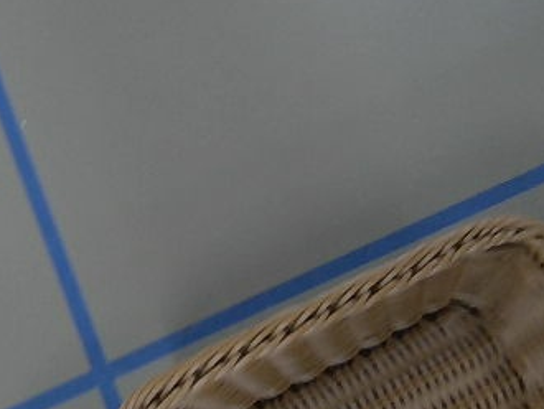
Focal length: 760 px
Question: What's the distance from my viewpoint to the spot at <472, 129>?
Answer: 473 mm or so.

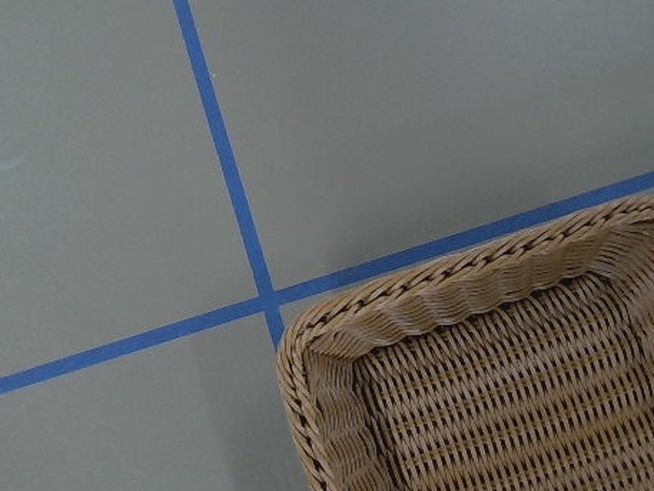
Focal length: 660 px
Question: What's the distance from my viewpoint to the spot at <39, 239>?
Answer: 449 mm or so.

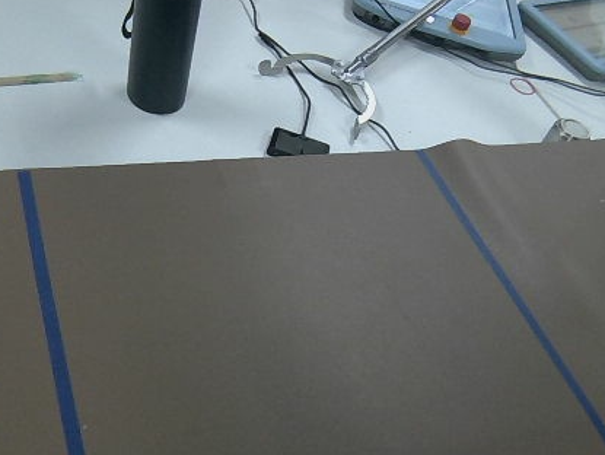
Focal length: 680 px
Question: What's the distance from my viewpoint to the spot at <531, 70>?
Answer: 1157 mm or so.

